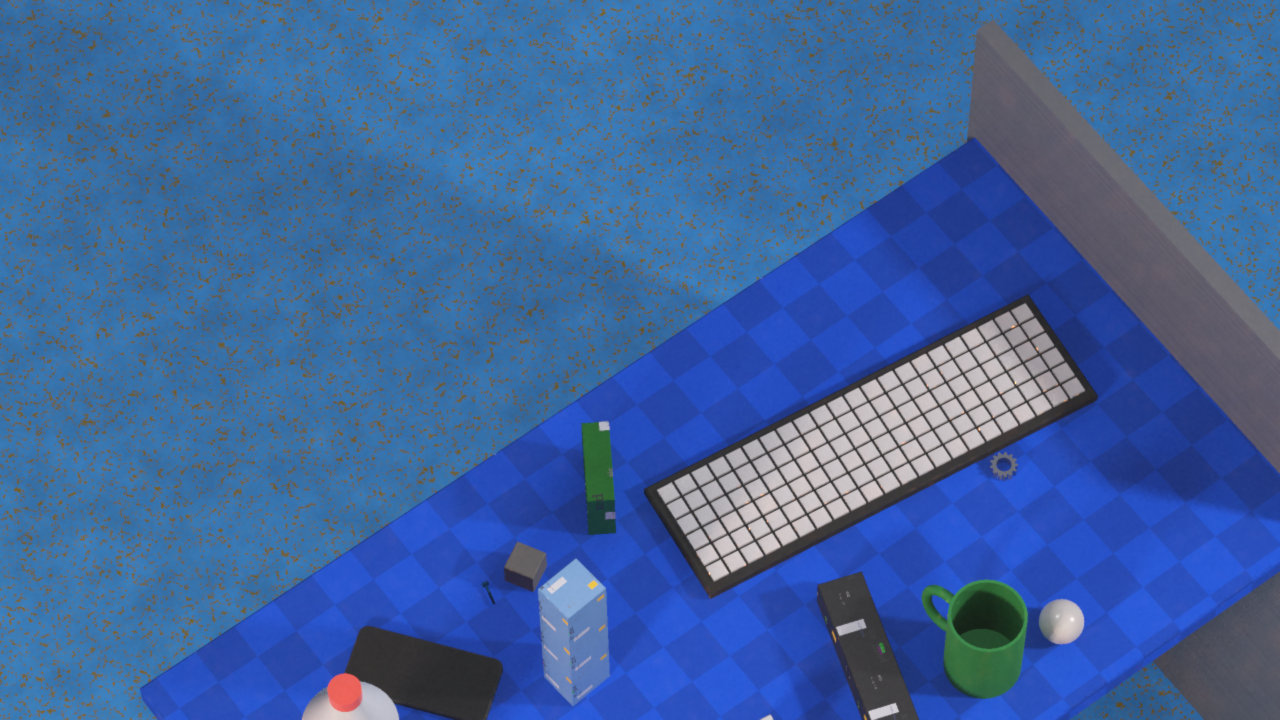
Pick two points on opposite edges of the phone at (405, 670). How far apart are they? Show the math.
Real size ≈ 14.3 cm
Edge pixels: (350, 656), (494, 694)
Size in the image = √((494 - 350)² + (694 - 656)²) = 149 px
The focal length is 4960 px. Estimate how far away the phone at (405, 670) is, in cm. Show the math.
Depth = focal length × real size / size in the image = 4960 × 14.3 / 149 = 476.0 cm
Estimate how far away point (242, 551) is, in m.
5.473
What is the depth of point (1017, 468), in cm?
479.6
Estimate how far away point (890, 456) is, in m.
4.790
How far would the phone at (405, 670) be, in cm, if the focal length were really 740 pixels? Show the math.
Depth = focal length × real size / size in the image = 740 × 14.3 / 149 = 71.0 cm
